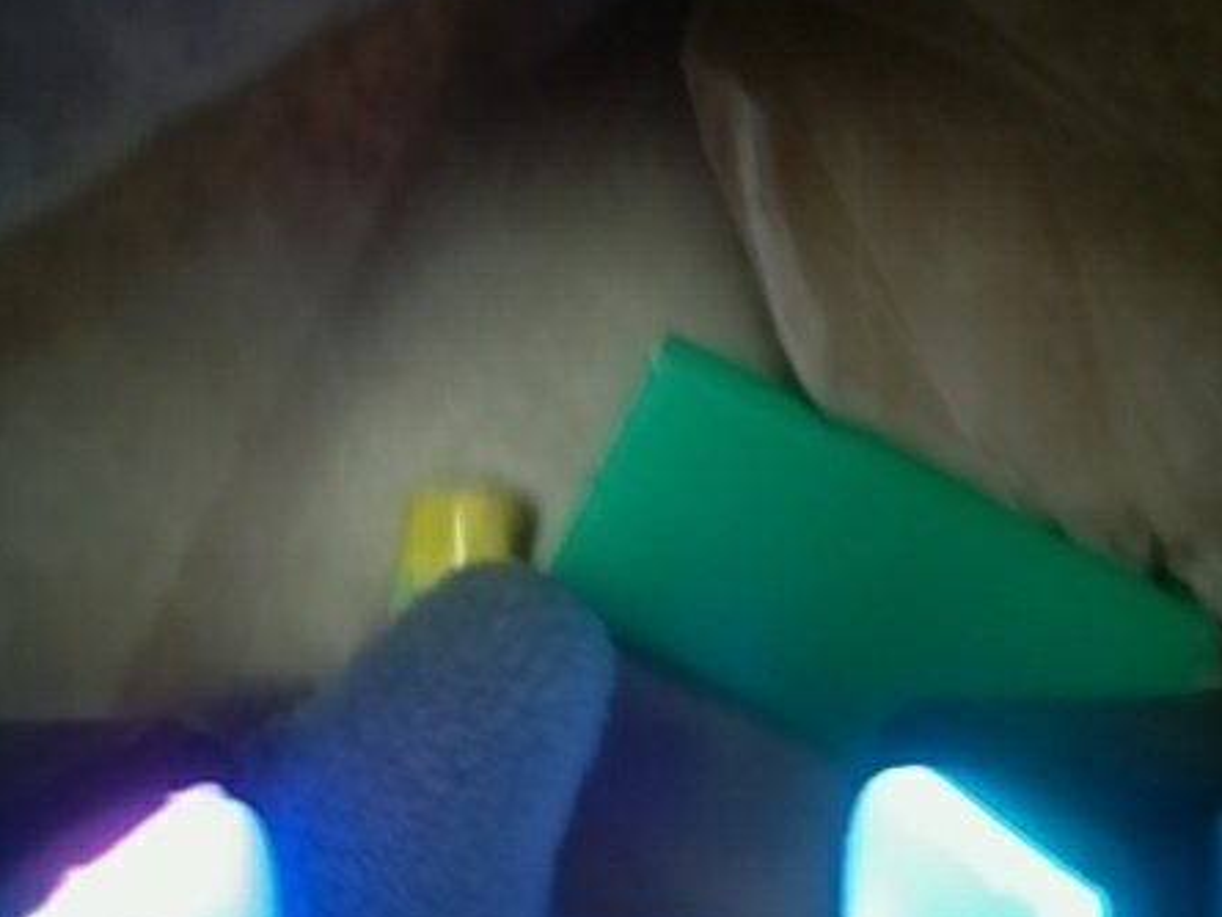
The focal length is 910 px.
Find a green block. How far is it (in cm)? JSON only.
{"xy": [788, 560], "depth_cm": 8.6}
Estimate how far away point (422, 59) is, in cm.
9.9
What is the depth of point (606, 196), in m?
0.106
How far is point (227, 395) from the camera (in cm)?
9.6
